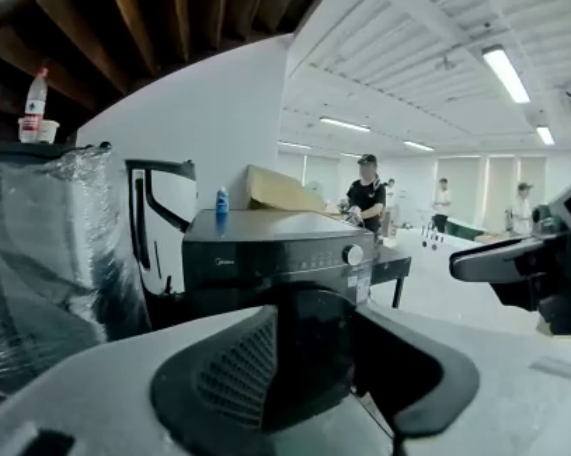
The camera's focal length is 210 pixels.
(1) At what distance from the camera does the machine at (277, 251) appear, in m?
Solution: 0.572 m
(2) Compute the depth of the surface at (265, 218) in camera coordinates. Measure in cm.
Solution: 88.4 cm
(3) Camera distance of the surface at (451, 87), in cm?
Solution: 210.9 cm
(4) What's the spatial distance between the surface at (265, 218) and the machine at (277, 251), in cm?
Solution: 33.4 cm
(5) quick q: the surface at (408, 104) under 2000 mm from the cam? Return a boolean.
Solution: false
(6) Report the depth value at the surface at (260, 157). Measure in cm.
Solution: 190.3 cm
